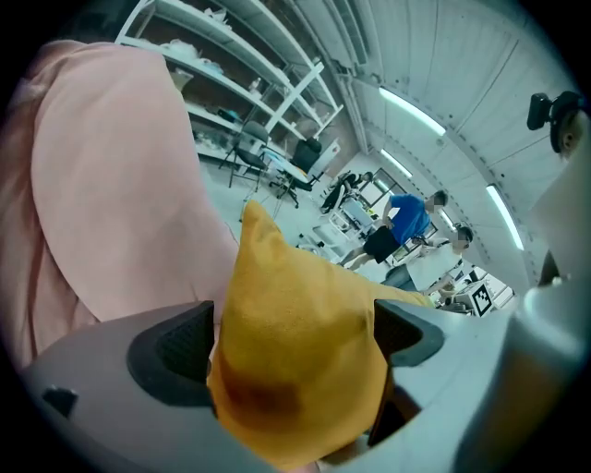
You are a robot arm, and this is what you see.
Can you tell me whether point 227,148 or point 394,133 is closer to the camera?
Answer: point 227,148
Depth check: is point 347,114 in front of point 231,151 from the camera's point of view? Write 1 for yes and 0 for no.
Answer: 0
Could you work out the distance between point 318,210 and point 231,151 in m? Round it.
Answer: 2.3 m
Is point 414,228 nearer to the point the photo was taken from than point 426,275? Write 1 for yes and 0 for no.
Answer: 0
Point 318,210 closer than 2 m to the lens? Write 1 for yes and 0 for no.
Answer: 0
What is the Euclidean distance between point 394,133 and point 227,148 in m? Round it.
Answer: 4.0 m
